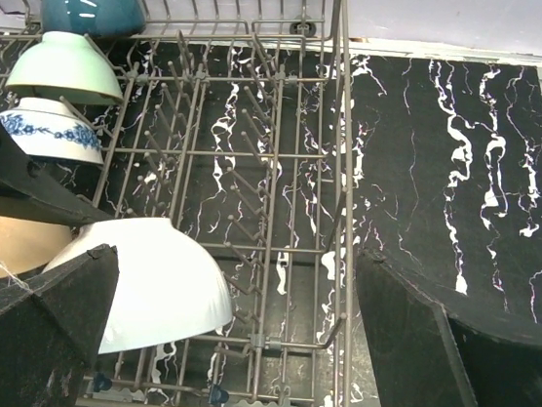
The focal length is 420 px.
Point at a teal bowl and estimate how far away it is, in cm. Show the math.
Location: (90, 5)
Edges: (42, 3), (137, 3)
Size in the image = 137 - 42 = 95 px
True size ~ 10.6 cm
Distance = focal length * true size / size in the image = 420 * 10.6 / 95 = 46.9 cm
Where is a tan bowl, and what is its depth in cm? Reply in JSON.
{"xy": [23, 242], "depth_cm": 33.5}
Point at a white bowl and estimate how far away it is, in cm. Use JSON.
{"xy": [174, 303], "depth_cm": 21.3}
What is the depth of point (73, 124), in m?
0.403
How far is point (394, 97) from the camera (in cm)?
52.1
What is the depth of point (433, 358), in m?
0.086
